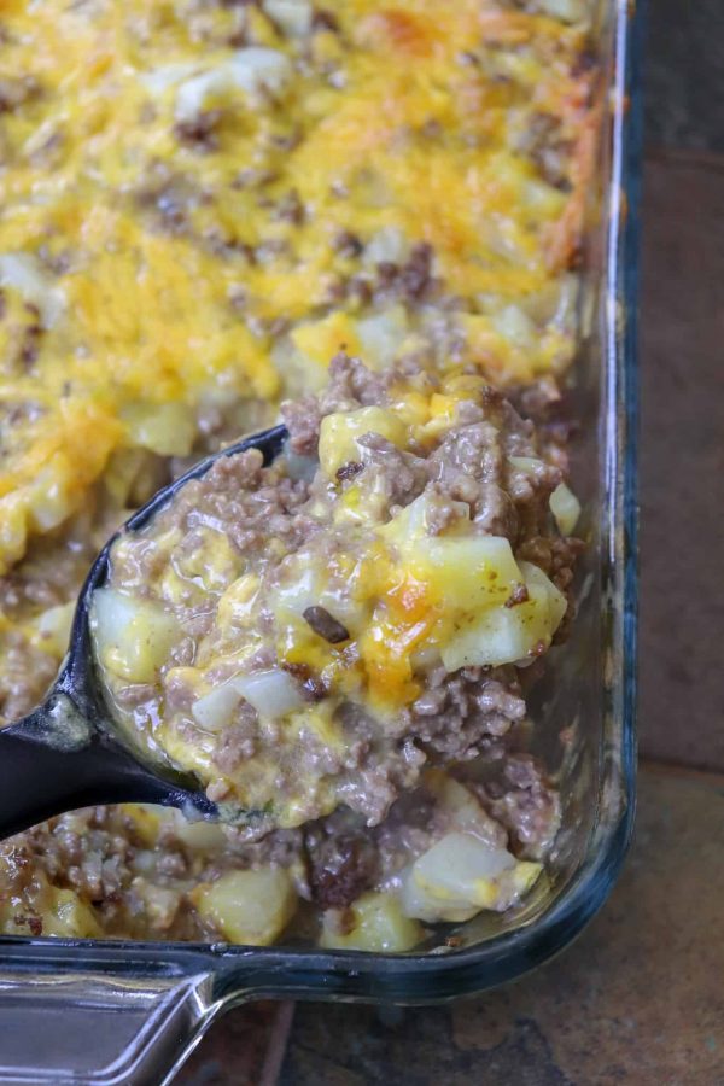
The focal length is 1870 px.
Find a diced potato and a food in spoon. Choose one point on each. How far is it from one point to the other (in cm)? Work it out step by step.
Diced potato: pixel (463, 880), depth ≈ 38.6 cm
Food in spoon: pixel (340, 600), depth ≈ 35.6 cm
Gap in the image plane ≈ 6.4 cm
Depth gap = 38.6 − 35.6 = 3.0 cm
Straight-line distance = √(gap in the image plane² + depth gap²) = √(6.4² + 3.0²) = 7.1 cm
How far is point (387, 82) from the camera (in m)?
0.480
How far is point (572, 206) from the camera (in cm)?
47.7
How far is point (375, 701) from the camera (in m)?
0.364
